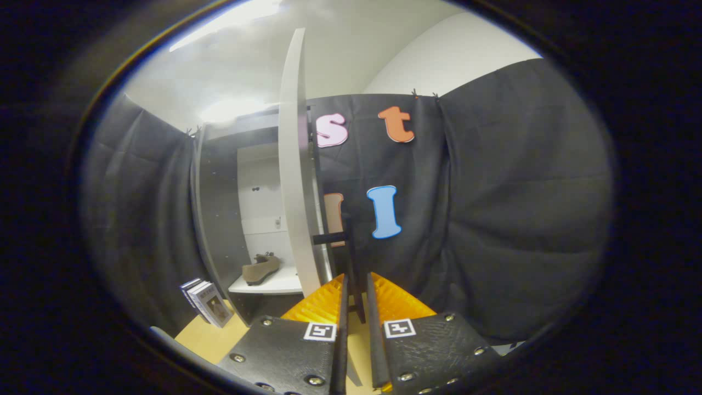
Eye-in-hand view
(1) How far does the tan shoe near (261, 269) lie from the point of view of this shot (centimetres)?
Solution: Depth: 49.3 cm.
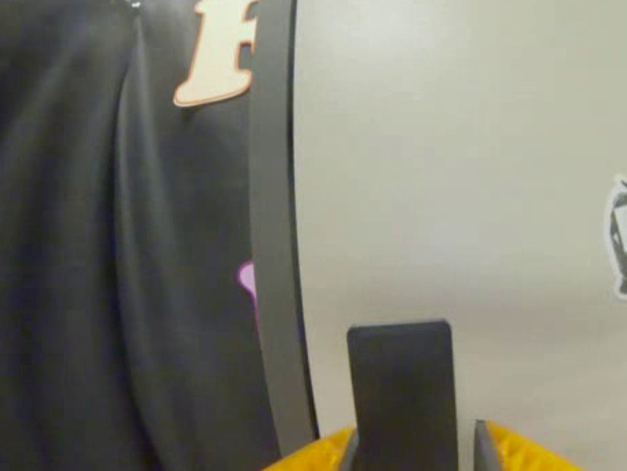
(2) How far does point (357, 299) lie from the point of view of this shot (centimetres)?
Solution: Depth: 15.3 cm.
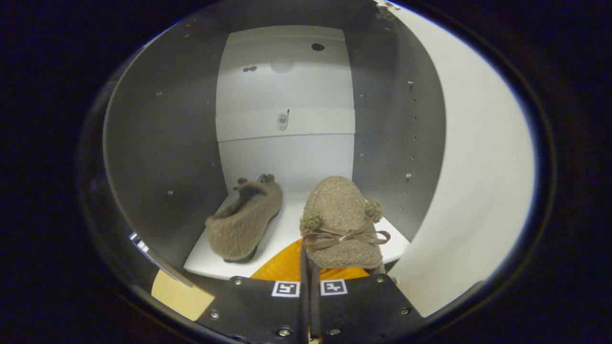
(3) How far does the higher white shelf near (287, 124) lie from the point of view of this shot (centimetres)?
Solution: Depth: 35.0 cm.
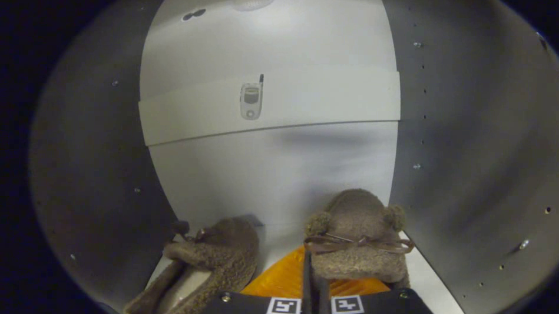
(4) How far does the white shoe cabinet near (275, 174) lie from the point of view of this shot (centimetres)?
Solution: Depth: 23.9 cm.
